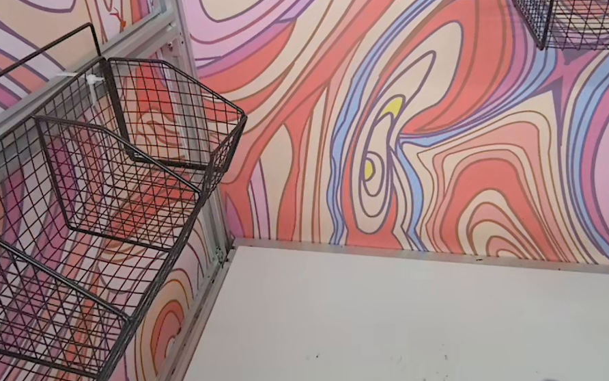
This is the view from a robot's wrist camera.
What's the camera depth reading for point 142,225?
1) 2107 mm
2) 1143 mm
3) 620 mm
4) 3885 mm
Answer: 3
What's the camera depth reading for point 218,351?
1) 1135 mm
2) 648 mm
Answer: 2
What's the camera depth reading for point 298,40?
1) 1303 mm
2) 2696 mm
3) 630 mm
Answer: 3
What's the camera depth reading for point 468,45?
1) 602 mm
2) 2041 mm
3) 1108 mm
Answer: 1
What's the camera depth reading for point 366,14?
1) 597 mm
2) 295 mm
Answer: 1
